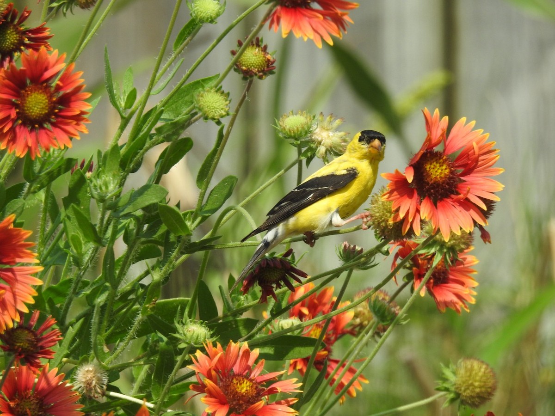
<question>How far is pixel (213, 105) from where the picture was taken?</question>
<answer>About 0.50 m from the camera.</answer>
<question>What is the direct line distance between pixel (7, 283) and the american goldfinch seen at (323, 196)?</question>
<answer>Straight line: 0.26 m.</answer>
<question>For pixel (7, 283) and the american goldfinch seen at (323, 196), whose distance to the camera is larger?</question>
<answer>Farther: the american goldfinch seen at (323, 196)</answer>
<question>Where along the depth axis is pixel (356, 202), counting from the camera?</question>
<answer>It's 0.69 m away.</answer>
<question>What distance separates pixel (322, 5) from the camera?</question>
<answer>I'd estimate 0.51 m.</answer>
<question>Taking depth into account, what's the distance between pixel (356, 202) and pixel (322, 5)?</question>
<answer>approx 0.21 m</answer>
